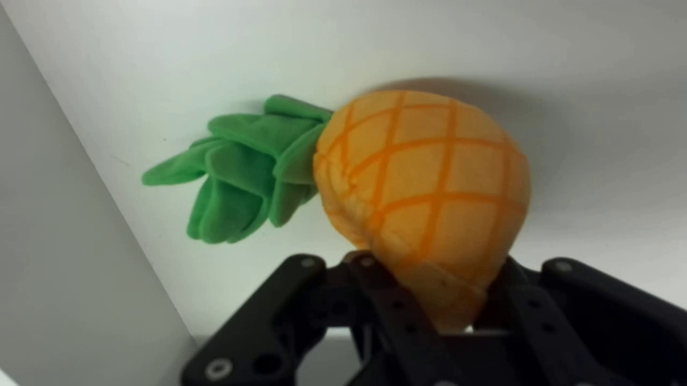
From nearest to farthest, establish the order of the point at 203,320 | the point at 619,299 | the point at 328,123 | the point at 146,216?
the point at 619,299, the point at 328,123, the point at 146,216, the point at 203,320

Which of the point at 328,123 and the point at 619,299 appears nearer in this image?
the point at 619,299

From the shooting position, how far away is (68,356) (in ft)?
0.605

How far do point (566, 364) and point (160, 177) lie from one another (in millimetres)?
171

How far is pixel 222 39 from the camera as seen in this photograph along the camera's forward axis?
159mm

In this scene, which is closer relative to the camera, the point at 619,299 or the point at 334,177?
the point at 619,299

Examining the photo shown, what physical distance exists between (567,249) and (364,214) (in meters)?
0.143

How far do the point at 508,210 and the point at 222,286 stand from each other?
192 mm

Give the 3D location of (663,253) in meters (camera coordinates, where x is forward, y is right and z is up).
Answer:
(0.207, 0.167, -0.032)

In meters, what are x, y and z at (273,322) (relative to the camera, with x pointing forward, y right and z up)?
(0.098, -0.018, -0.032)

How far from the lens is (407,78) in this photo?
162 millimetres

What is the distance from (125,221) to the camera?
224 mm

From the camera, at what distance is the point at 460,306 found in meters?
0.116

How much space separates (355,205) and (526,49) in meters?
0.092

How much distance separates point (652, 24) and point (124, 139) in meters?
0.227

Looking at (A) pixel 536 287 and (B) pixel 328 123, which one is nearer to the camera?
(A) pixel 536 287

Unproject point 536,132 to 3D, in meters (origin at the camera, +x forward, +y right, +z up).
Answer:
(0.172, 0.083, 0.027)

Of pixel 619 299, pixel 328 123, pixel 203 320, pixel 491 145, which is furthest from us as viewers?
pixel 203 320

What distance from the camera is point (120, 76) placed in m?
0.172

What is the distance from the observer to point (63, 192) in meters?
0.184

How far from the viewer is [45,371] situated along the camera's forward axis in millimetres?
172

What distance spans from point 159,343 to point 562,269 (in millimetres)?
239

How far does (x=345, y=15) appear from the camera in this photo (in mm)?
150
